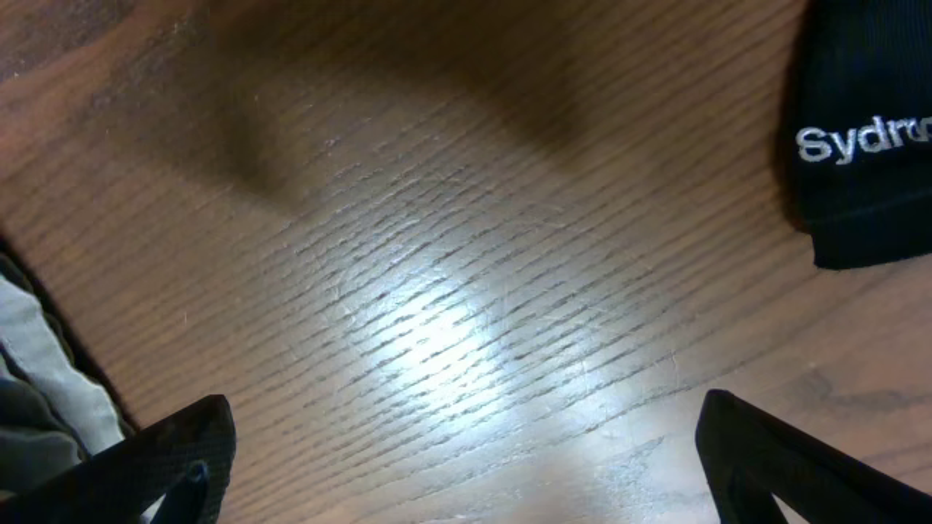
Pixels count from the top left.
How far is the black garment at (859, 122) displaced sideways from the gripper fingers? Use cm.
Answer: right by 10
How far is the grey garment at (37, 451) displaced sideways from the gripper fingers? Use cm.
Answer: left by 14
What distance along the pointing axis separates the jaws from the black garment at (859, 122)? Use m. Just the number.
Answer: 0.06
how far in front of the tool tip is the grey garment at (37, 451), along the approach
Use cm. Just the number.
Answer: 4
